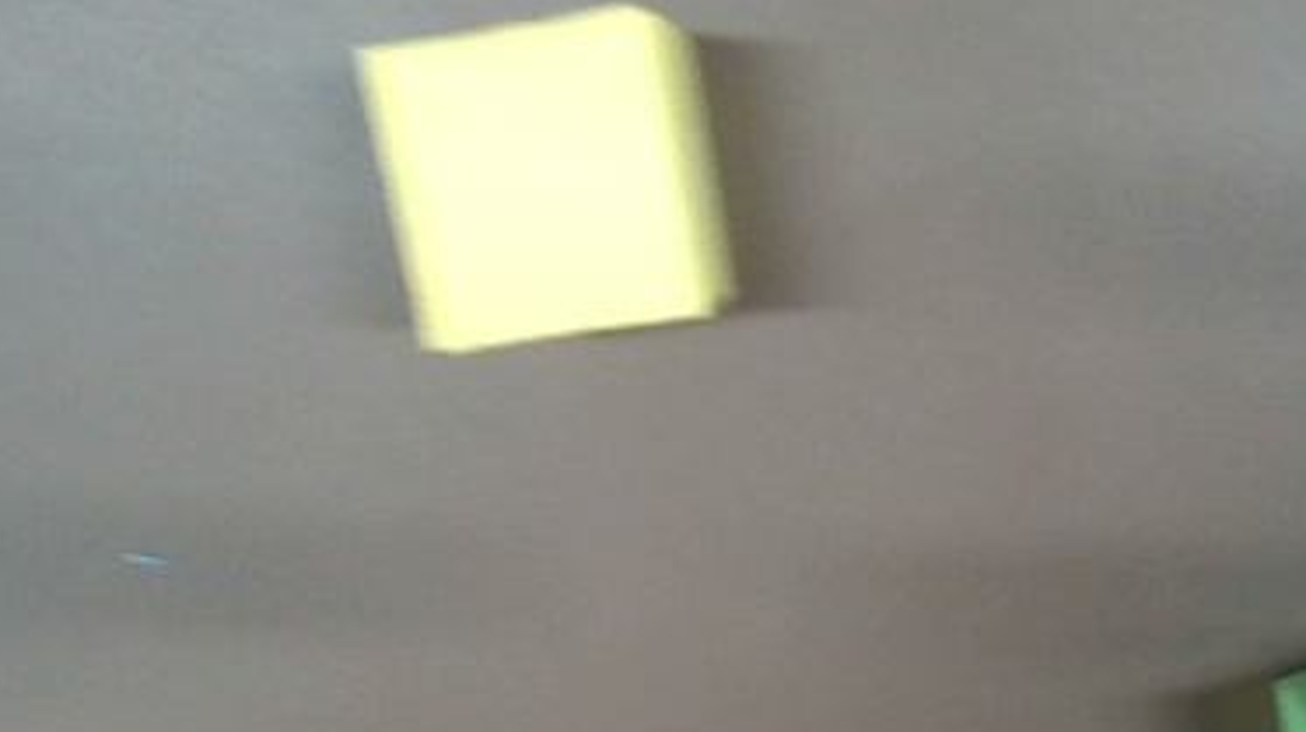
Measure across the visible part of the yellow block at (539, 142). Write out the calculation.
True size: about 6.2 cm
Opposite edges: (520, 25), (571, 329)
Apparent size = sqrt((571 - 520)^2 + (329 - 25)^2) = 308 px
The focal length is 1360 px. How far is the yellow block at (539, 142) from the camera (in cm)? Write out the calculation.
Distance from the camera = focal length * true size / apparent size = 1360 * 6.2 / 308 = 27.4 cm
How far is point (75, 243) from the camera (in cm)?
34.7
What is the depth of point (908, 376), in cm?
35.6
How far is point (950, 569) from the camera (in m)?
0.371
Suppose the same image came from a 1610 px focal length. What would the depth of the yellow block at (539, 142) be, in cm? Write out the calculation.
Distance from the camera = focal length * true size / apparent size = 1610 * 6.2 / 308 = 32.4 cm
